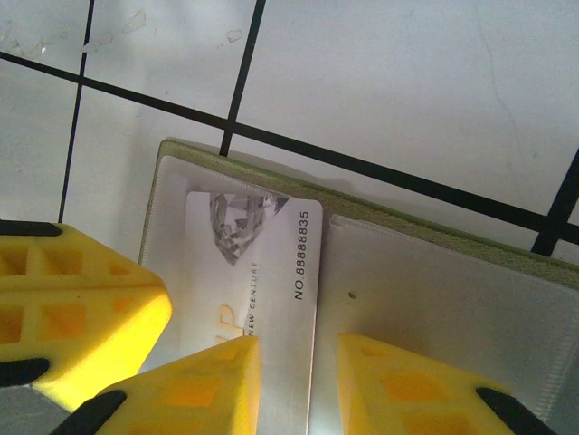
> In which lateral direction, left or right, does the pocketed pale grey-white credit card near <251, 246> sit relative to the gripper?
left
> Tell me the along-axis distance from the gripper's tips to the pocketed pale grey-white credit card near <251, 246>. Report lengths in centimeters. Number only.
2.9
